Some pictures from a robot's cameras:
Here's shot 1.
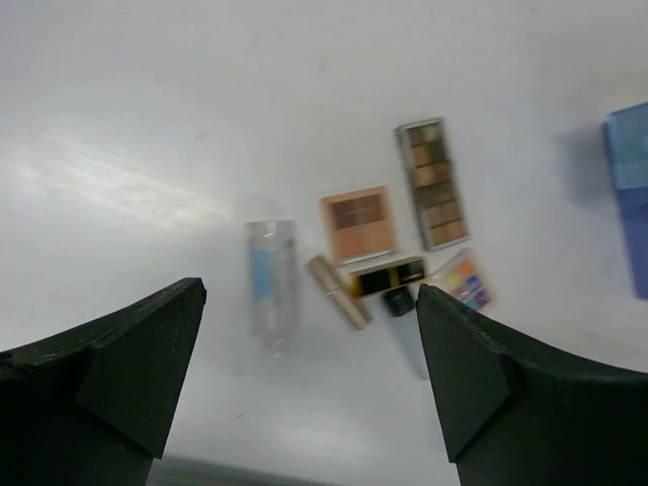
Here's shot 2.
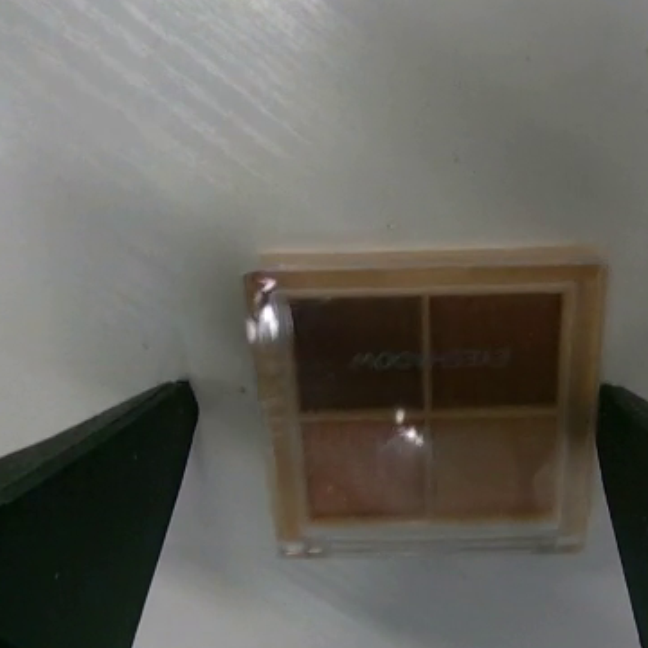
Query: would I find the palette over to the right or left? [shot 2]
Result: right
